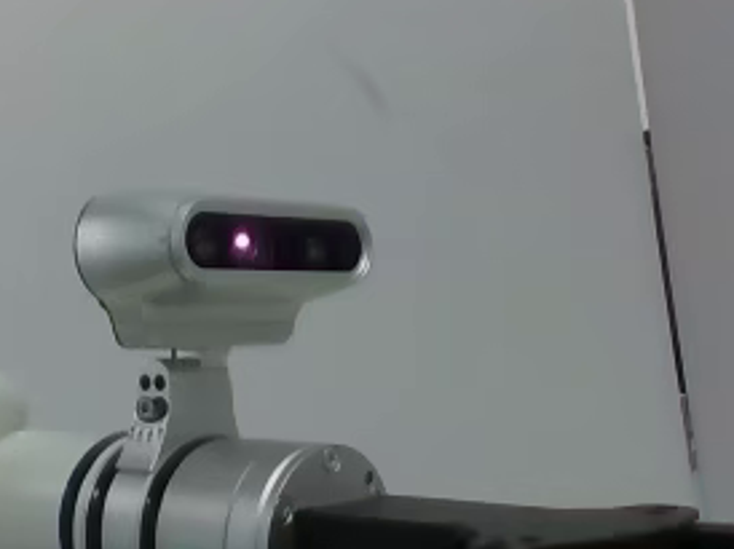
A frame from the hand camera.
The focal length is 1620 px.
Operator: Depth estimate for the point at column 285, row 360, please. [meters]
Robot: 0.88
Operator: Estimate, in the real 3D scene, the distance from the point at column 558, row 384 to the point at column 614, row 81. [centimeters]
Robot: 18
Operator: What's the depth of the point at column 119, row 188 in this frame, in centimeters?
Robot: 86
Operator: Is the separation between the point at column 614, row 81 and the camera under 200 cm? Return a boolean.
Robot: True
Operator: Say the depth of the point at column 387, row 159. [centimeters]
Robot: 91
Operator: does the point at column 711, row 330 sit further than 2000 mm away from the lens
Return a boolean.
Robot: False
